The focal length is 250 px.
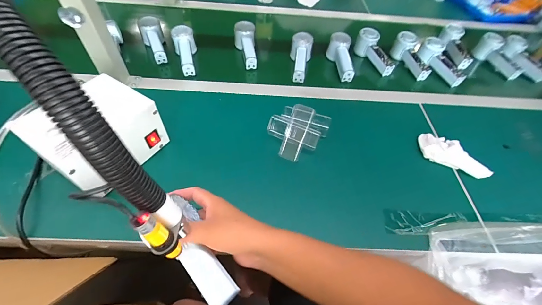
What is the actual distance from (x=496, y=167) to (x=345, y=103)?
53.9 cm

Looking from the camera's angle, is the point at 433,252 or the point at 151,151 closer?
the point at 433,252

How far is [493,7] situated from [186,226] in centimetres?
137.0

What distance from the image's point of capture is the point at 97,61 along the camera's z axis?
1.712ft

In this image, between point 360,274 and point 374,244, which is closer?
point 360,274

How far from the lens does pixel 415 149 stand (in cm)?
51.4

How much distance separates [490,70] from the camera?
766 millimetres

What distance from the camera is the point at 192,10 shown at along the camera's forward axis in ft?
3.143

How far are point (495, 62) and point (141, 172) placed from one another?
38.44 inches

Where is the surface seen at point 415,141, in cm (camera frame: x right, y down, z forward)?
(30.1, -2.3, 51.9)

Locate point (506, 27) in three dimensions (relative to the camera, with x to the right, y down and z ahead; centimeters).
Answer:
(104.0, -55.2, 110.0)

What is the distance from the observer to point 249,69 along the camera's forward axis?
66.0cm

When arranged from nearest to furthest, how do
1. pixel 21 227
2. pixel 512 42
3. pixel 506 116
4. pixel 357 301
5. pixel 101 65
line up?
1. pixel 357 301
2. pixel 21 227
3. pixel 101 65
4. pixel 506 116
5. pixel 512 42

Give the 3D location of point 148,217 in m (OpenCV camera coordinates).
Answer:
(-0.107, 0.056, 0.217)

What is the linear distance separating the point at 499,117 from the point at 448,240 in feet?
1.480

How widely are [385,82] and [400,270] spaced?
22.21 inches

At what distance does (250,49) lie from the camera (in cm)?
65.7

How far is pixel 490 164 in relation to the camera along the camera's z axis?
767 mm

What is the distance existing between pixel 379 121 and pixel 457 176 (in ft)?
0.601

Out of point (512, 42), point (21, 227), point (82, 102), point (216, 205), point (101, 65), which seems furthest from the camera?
point (512, 42)

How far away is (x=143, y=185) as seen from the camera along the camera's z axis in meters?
0.213

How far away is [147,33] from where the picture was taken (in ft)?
2.169
